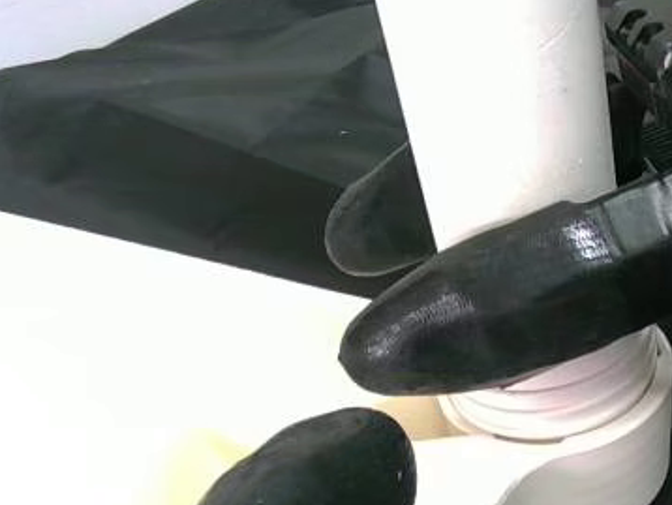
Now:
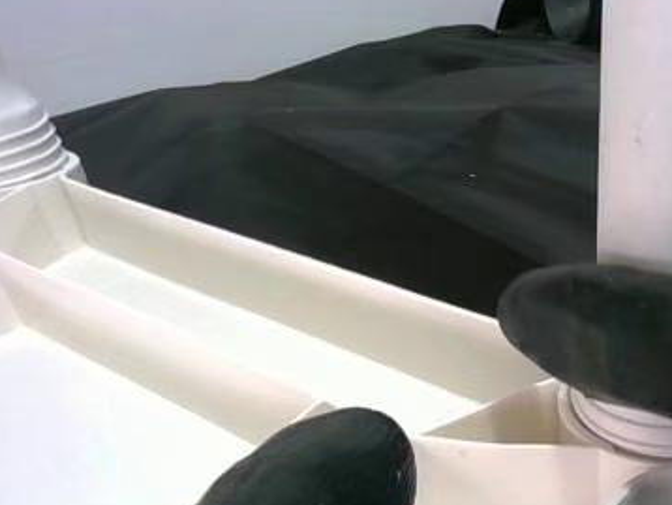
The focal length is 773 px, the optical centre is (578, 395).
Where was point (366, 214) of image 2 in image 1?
[237, 190]
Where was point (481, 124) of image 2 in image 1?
[347, 73]
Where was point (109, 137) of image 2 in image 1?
out of view
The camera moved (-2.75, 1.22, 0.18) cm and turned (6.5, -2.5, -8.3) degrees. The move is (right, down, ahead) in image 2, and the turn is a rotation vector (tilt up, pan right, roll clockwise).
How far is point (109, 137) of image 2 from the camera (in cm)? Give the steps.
In image 1: out of view, so can't triangulate
Depth: about 42.5 cm
